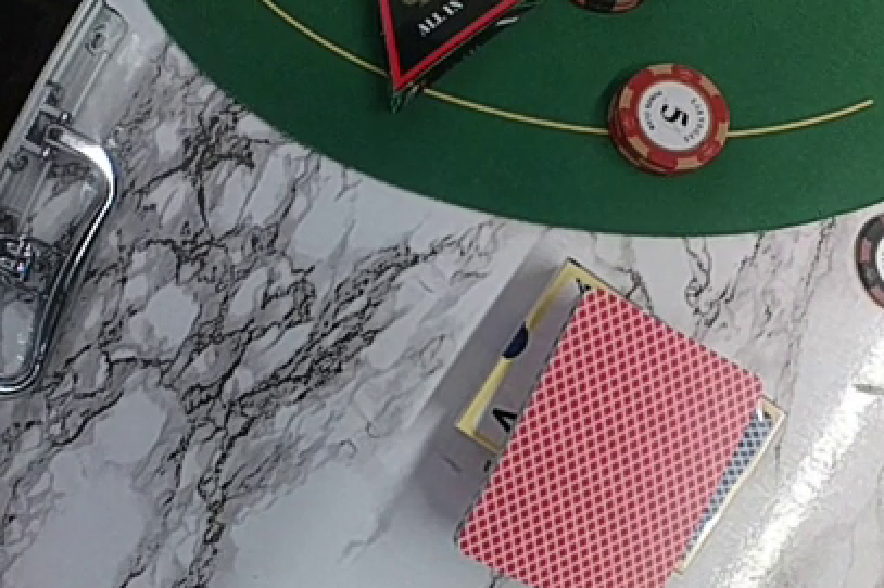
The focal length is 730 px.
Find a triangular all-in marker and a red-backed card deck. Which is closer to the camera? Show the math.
Triangular all-in marker: at (439, 11), depth ≈ 23.8 cm
Red-backed card deck: at (594, 506), depth ≈ 21.6 cm
Depths: 21.6 < 23.8
Closer to the camera: red-backed card deck
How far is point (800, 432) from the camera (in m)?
0.255
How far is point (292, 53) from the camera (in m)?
0.247
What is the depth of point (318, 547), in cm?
24.9
